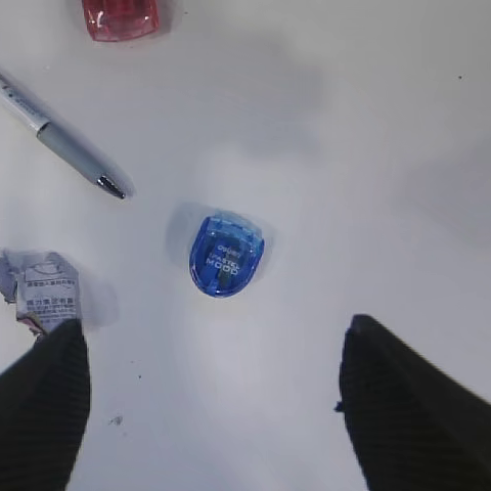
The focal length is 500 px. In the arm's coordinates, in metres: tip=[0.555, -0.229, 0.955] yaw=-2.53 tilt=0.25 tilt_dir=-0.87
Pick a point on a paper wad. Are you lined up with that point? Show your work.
Paper wad: at (42, 292)
Spot straight below the gripper: (212, 223)
Gap right in the image ~ -0.089 m
Gap up in the image ~ -0.034 m
Image right, in the arm's axes = (cos(yaw), sin(yaw)) = (cos(-2.53), sin(-2.53)) = (-0.819, -0.574)
Image up, in the arm's axes = (-sin(yaw), cos(yaw)) = (0.574, -0.819)
Move = gap right * image right + gap up * image up = -0.089 * (-0.819, -0.574) + (-0.034) * (0.574, -0.819) = (0.053, 0.079) m
Target = tip + move = (0.555, -0.229) + (0.053, 0.079) = (0.608, -0.150) m
Length of the move = sqrt(0.053**2 + 0.079**2) = 0.095 m
Lined up (within 0.02 m)? 0.095 >= 0.02, so no
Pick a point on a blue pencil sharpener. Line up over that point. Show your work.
Blue pencil sharpener: at (227, 257)
Spot straight below the gripper: (212, 223)
Gap right in the image ~ 0.009 m
Gap up in the image ~ -0.017 m
Image right, in the arm's axes = (cos(yaw), sin(yaw)) = (cos(-2.53), sin(-2.53)) = (-0.819, -0.574)
Image up, in the arm's axes = (-sin(yaw), cos(yaw)) = (0.574, -0.819)
Move = gap right * image right + gap up * image up = 0.009 * (-0.819, -0.574) + (-0.017) * (0.574, -0.819) = (-0.017, 0.009) m
Target = tip + move = (0.555, -0.229) + (-0.017, 0.009) = (0.538, -0.220) m
Length of the move = sqrt((-0.017)**2 + 0.009**2) = 0.019 m
Lined up already (within 0.02 m)? 0.019 < 0.02, so yes
